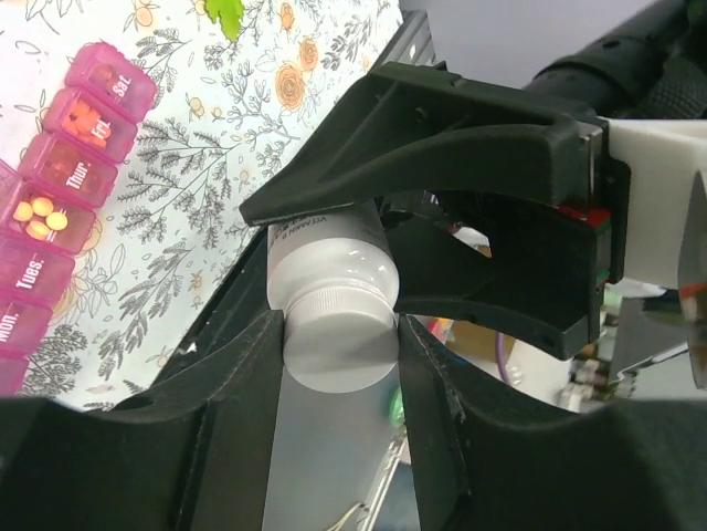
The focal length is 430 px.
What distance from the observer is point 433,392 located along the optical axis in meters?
0.091

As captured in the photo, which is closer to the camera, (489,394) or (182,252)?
(489,394)

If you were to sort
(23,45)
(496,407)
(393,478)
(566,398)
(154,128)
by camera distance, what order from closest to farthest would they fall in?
(496,407) → (23,45) → (154,128) → (393,478) → (566,398)

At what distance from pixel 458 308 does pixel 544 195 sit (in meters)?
0.075

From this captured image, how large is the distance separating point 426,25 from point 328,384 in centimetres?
57.4

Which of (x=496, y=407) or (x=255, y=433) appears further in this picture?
(x=255, y=433)

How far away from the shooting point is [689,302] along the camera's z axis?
4.46 inches

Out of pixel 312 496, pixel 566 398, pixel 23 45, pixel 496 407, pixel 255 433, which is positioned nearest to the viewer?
pixel 496 407

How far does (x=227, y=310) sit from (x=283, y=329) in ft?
0.799

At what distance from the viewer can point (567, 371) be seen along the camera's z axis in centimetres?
222.9

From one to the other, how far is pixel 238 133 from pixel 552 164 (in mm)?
289

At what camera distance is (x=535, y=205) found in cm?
14.4

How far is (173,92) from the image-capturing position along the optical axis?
0.964 ft

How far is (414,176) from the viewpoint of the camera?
14.0 cm

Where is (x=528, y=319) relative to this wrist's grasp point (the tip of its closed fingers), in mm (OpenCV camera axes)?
(70, 0, 11)

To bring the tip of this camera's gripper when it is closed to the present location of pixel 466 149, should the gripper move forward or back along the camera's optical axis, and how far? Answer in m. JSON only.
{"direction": "back", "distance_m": 0.027}

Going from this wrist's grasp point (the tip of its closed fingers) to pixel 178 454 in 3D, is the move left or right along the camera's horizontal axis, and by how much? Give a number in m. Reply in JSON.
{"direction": "left", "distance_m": 0.020}

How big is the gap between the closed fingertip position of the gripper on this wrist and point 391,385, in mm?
585

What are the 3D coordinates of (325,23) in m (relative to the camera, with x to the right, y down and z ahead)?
(-0.019, -0.235, 0.412)

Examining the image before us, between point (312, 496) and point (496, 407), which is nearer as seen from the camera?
point (496, 407)

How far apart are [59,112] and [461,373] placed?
0.242 m

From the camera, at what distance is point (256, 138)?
0.365 meters

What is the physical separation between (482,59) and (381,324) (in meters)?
0.567

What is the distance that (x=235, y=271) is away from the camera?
1.222ft

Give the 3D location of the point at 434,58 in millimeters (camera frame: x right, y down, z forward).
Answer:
(129, -302, 617)

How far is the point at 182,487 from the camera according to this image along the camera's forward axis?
61 mm

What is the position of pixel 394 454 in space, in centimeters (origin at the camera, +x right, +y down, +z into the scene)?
(9.0, 33.0, 77.4)
